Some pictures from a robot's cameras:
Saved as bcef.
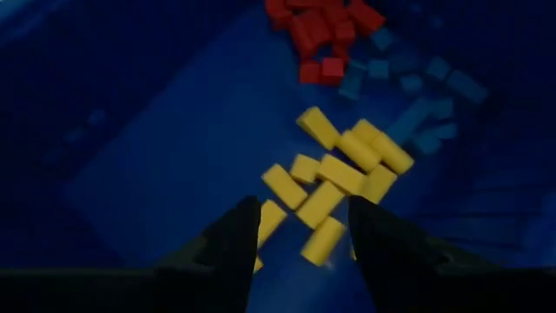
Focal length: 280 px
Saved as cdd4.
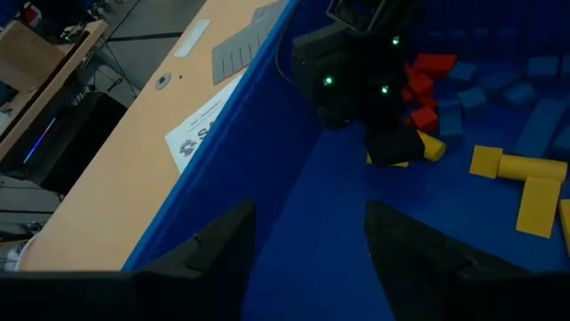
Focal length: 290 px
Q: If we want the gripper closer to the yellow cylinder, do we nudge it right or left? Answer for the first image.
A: Right
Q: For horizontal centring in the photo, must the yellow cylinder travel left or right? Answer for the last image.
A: Left
